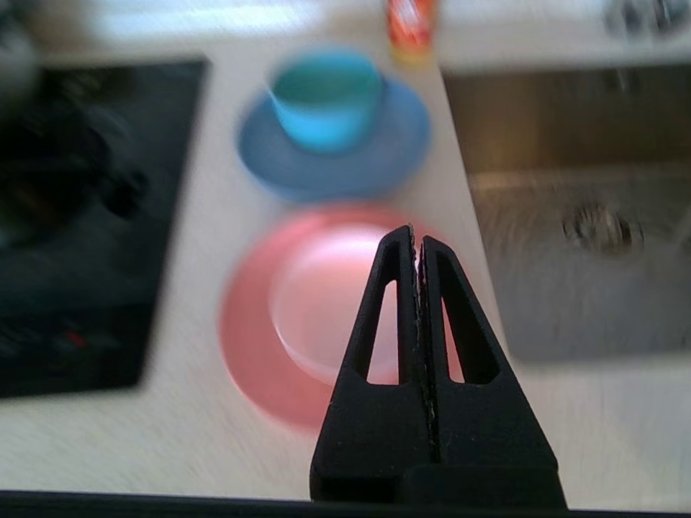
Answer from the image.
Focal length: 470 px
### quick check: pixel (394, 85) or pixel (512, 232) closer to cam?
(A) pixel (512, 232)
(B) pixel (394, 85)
(B)

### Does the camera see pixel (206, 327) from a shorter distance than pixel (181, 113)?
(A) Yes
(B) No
(A)

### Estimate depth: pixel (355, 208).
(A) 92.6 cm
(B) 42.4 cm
(B)

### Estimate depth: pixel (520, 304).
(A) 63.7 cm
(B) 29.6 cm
(A)

